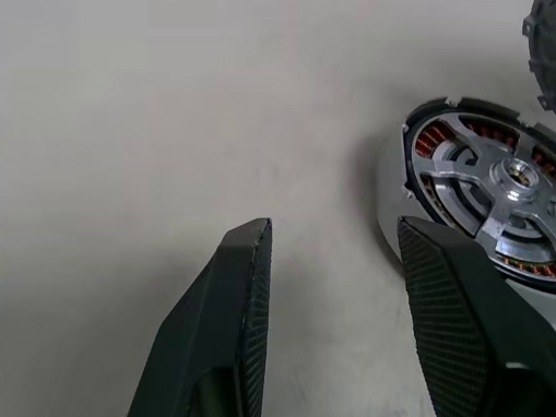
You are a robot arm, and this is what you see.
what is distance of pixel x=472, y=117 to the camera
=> about 16.3 centimeters
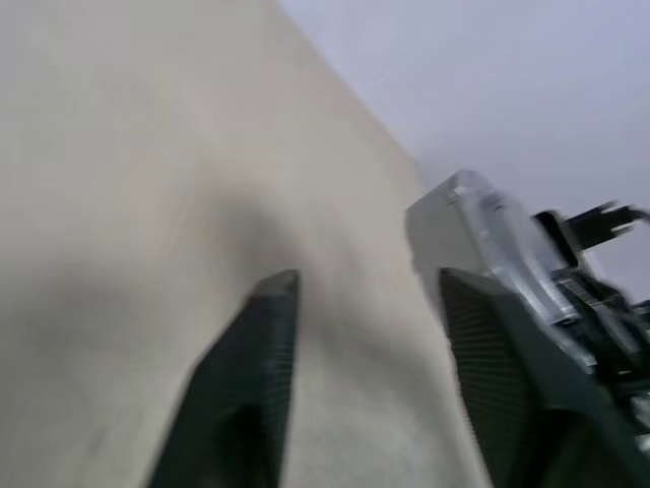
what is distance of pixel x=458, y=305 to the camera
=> about 9.2 centimeters
